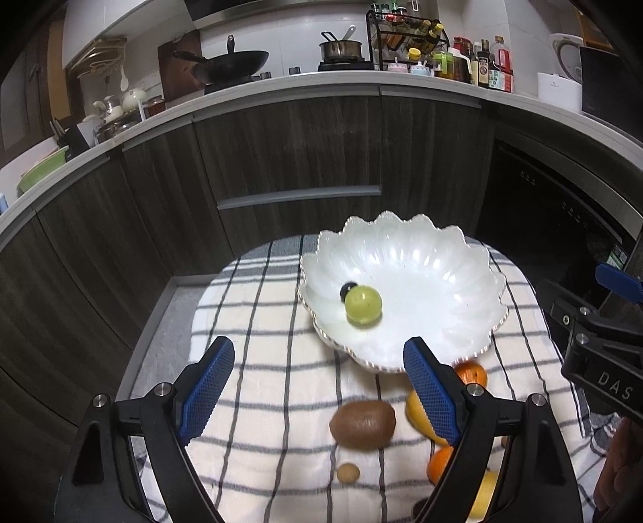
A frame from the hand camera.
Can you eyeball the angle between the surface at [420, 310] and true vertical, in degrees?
89
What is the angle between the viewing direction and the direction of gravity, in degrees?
51
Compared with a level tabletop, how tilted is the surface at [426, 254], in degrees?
45
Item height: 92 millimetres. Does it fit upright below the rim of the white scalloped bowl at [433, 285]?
No
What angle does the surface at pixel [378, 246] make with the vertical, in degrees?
42
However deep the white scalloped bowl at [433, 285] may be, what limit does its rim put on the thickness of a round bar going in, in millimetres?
267
